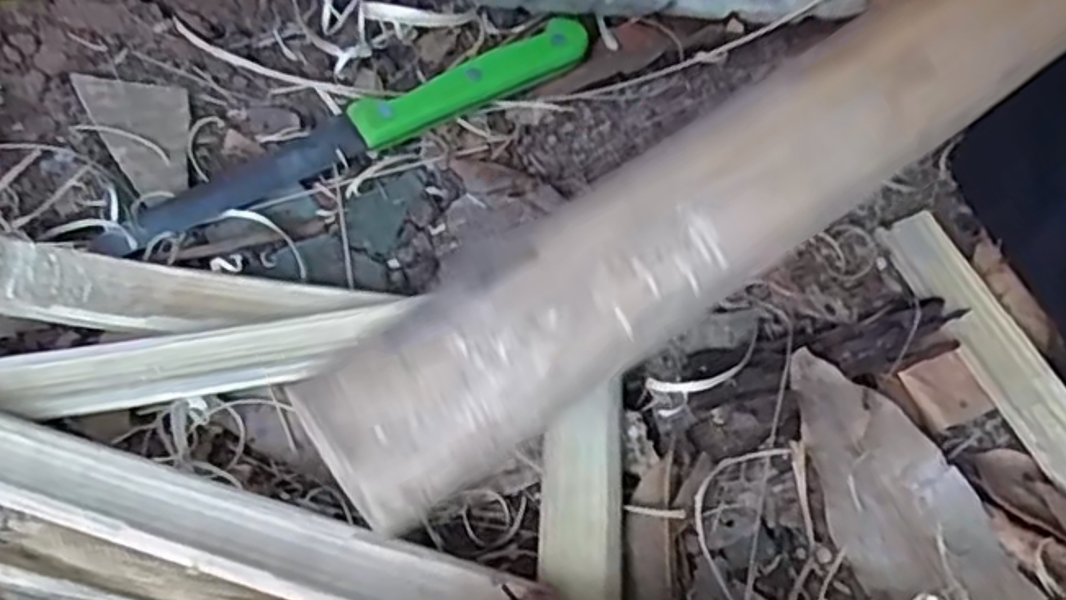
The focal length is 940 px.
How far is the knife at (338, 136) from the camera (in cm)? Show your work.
Opposite edges: (91, 248), (588, 30)
True span parallel to the image plane: about 23.6 cm
Span in the image = sqrt((588 - 91)^2 + (248 - 30)^2) = 543 px
Depth = focal length * true span / span in the image = 940 * 23.6 / 543 = 40.9 cm
